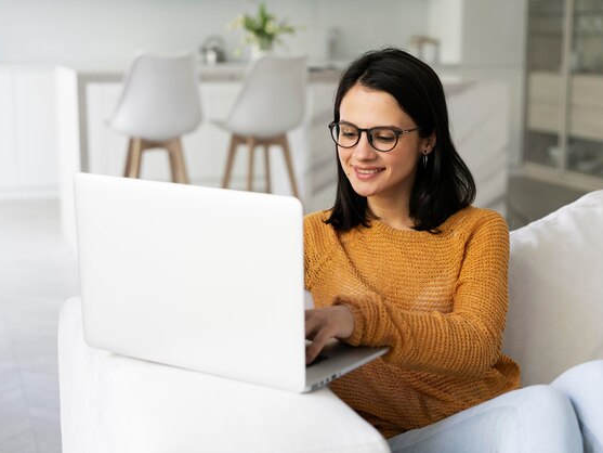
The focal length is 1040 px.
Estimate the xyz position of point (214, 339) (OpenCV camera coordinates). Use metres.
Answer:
(-0.11, 0.14, 1.33)

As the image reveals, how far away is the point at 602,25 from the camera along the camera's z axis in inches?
269

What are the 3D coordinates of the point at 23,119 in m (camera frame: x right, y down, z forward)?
(-1.78, -0.68, 6.71)

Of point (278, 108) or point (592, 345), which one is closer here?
point (592, 345)

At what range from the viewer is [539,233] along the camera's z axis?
199 centimetres

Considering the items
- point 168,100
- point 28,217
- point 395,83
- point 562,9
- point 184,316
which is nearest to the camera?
point 184,316

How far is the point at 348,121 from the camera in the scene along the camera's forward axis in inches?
66.8

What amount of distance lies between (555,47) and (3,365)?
5.09 metres

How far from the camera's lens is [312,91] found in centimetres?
541

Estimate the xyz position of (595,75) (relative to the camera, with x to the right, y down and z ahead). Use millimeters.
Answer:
(1959, -1005, 6907)

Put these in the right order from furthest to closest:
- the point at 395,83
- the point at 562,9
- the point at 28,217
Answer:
the point at 562,9 > the point at 28,217 > the point at 395,83

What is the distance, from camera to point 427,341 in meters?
1.49

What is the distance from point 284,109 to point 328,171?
40 centimetres

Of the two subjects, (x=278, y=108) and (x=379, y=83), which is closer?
(x=379, y=83)

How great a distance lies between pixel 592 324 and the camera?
1936mm

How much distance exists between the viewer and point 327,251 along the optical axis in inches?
70.9

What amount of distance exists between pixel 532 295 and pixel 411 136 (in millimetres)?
423

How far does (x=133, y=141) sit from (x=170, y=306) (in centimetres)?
402

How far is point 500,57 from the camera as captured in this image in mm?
7512

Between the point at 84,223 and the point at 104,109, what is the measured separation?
17.9 feet

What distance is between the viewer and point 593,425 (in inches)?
56.8

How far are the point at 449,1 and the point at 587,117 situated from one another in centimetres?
135

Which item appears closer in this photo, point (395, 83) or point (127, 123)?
point (395, 83)
